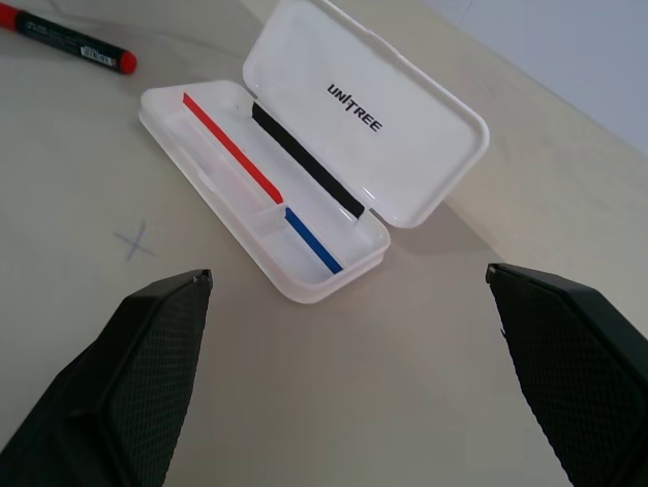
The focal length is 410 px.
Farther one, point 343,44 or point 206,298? point 343,44
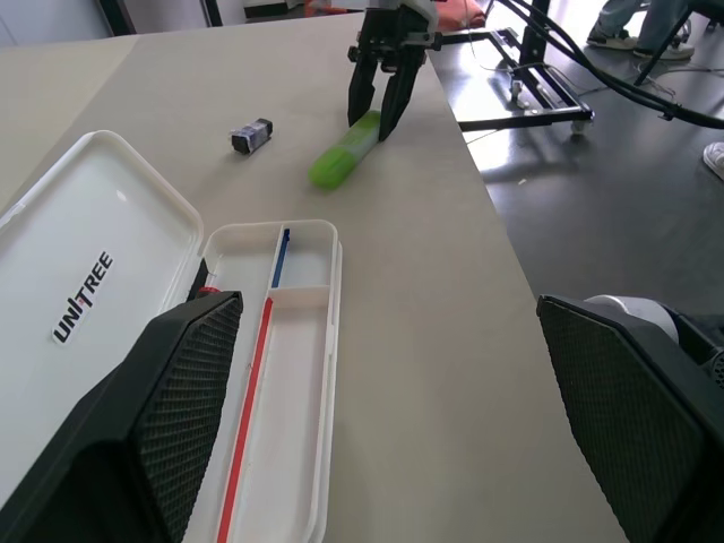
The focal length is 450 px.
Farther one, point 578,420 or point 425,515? point 425,515
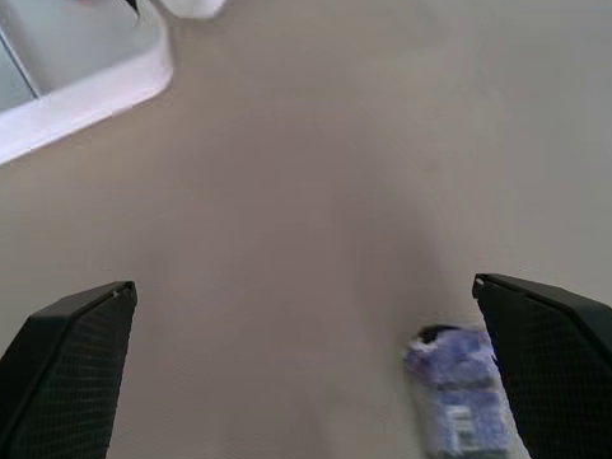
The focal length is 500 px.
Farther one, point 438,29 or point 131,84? point 438,29
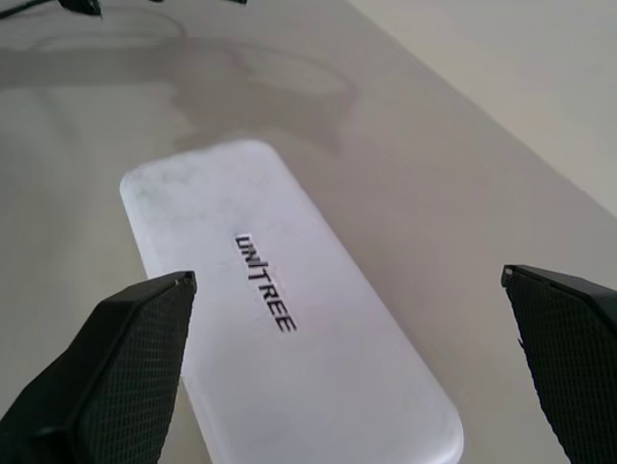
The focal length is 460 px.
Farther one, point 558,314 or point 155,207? point 155,207
